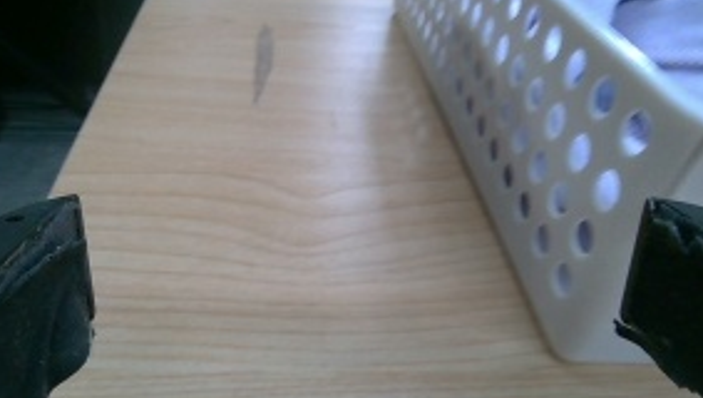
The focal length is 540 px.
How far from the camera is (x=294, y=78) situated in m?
0.266

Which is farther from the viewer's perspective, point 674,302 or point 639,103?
point 639,103

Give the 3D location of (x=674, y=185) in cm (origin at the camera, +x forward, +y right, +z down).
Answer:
(10.8, 6.1, -0.3)

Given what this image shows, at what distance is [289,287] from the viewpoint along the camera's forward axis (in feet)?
0.535

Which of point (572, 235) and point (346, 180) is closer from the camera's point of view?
point (572, 235)

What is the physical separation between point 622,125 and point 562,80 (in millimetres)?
29

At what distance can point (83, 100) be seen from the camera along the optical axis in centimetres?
122.3

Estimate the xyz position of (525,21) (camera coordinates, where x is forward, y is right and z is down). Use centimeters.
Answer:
(16.6, 5.1, -5.3)

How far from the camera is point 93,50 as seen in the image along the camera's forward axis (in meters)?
1.222

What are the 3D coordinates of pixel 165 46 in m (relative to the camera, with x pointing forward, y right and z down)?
(0.277, -0.099, -0.081)

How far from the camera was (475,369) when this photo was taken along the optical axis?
150mm

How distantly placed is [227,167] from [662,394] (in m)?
0.155

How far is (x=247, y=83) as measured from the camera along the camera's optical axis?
257 mm

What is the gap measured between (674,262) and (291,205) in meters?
0.130

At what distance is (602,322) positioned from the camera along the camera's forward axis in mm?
141

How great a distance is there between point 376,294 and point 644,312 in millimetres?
88

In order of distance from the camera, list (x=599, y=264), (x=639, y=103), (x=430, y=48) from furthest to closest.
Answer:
(x=430, y=48)
(x=599, y=264)
(x=639, y=103)

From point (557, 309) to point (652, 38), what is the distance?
0.107 meters

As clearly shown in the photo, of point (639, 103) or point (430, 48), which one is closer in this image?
point (639, 103)

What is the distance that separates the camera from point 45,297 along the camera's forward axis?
0.229 ft

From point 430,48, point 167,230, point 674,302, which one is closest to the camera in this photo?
point 674,302

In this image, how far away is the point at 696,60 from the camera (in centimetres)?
18.3

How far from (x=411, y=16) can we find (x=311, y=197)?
6.14 inches
